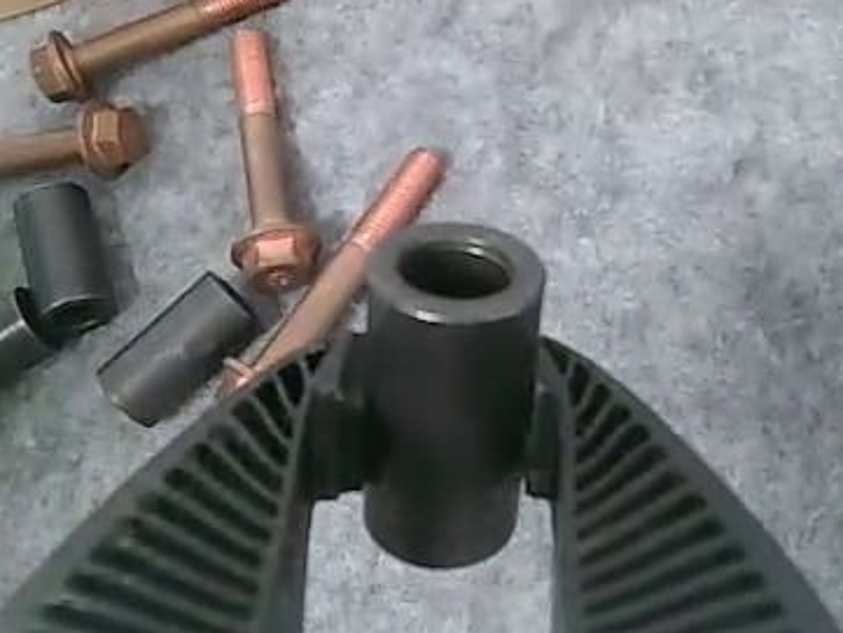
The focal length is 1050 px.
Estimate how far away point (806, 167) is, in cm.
24.1
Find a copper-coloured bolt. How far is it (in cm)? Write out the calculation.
Pixel: (66, 68)
Endpoints: (32, 76), (279, 4)
Apparent size = √((279 - 32)² + (76 - 4)²) = 257 px
True size ≈ 6.7 cm
Depth = focal length · true size / apparent size = 1050 · 6.7 / 257 = 27.4 cm
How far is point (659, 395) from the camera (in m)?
0.226
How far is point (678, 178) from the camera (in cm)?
24.6
